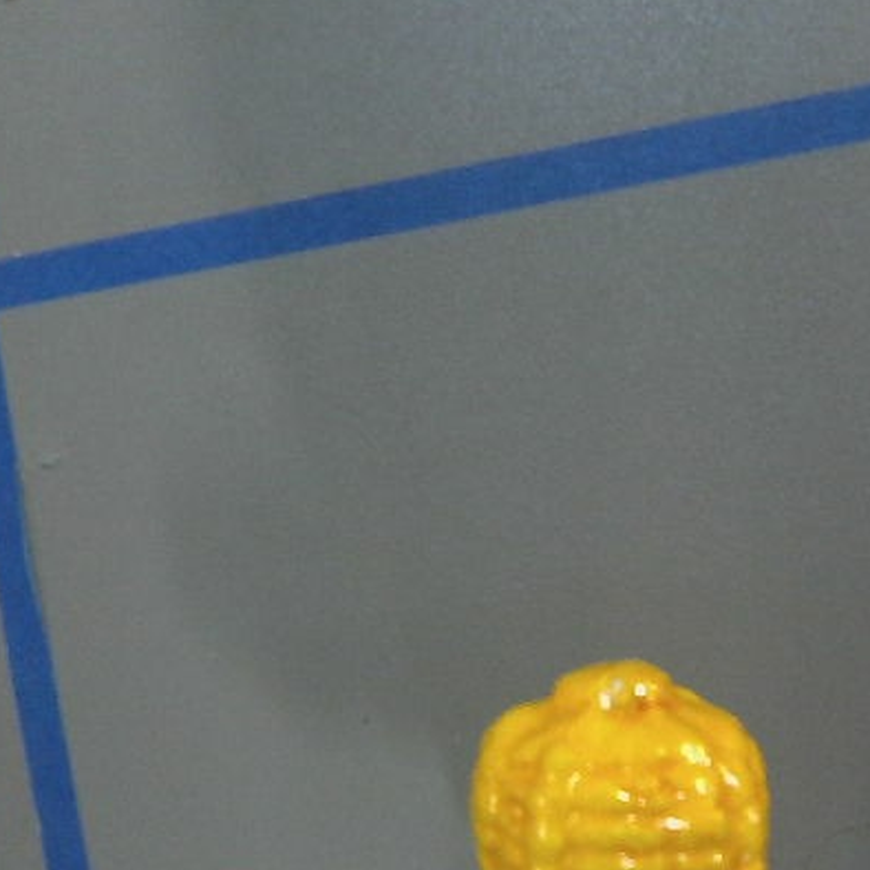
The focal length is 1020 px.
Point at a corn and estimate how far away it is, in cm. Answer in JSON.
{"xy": [617, 787], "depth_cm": 13.4}
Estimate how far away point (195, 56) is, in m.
0.21
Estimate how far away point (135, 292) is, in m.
0.21
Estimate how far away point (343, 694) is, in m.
0.21
